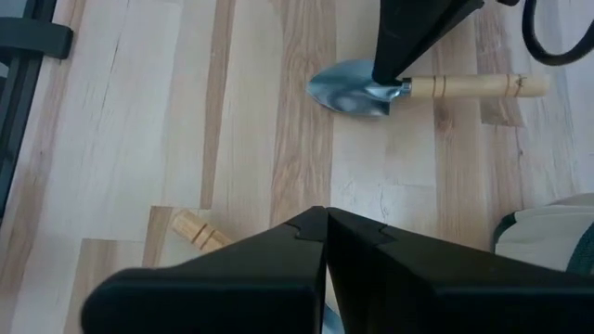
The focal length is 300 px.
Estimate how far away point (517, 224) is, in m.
0.224
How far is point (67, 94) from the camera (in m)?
0.230
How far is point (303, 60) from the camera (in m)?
0.255
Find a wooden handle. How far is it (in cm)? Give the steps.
Pixel: (492, 84)
Endpoints: (412, 86), (547, 85)
Span in pixels = √((547 - 412)² + (86 - 85)²) = 135 px
Physical span ≈ 9.3 cm
Depth = focal length · physical span / span in pixels = 300 · 9.3 / 135 = 20.7 cm
